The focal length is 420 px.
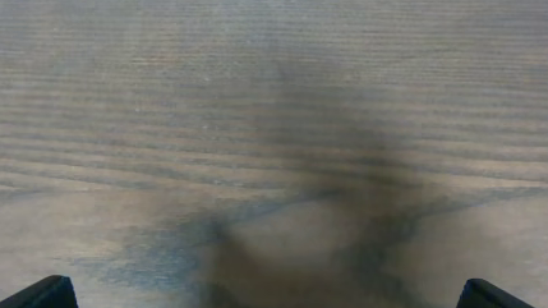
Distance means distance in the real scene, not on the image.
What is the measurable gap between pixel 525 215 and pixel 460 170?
1.38 inches

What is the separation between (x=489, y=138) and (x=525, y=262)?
0.206ft

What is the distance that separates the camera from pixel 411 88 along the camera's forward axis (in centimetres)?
23.0

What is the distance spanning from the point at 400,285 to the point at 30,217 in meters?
0.180

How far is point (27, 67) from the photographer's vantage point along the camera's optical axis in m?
0.240

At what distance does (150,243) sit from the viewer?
0.195 meters

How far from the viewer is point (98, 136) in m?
0.220

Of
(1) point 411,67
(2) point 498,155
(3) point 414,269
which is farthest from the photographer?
(1) point 411,67

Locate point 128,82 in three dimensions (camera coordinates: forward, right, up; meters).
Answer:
(0.234, -0.083, 0.041)

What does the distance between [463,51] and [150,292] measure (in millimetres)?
211

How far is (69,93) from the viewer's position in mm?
232

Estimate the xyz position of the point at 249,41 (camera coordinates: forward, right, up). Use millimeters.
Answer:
(246, -15, 67)

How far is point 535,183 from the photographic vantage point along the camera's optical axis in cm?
20.6

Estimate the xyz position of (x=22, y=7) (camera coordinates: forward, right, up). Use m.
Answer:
(0.260, -0.162, 0.095)

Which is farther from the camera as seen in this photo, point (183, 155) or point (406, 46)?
point (406, 46)

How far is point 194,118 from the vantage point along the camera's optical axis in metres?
0.224

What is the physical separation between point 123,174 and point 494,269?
7.20 inches

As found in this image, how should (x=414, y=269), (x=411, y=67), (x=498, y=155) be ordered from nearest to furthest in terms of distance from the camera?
(x=414, y=269) < (x=498, y=155) < (x=411, y=67)

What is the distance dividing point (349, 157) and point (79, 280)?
0.466 feet

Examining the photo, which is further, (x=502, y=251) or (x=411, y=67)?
(x=411, y=67)

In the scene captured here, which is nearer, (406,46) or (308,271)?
(308,271)

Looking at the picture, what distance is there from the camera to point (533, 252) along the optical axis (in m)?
0.192

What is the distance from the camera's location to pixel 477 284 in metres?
0.090
